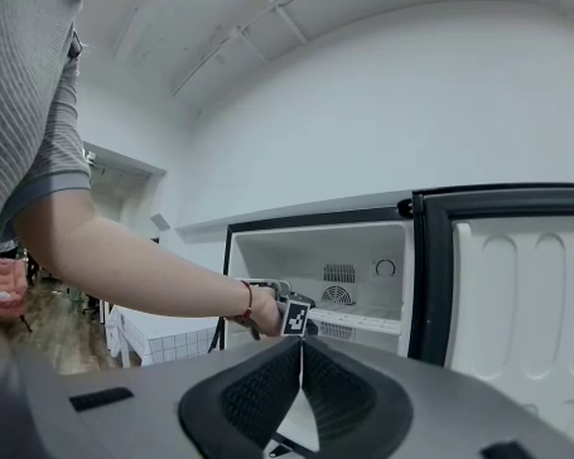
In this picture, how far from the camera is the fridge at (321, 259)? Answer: ~1.7 feet
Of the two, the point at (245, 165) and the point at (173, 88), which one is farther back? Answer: The point at (173, 88)
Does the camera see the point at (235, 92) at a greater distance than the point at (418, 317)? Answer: Yes
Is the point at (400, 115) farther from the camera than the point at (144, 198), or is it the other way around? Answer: The point at (144, 198)
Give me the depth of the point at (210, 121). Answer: ~6.7 feet
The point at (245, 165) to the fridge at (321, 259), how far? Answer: ~3.7 feet
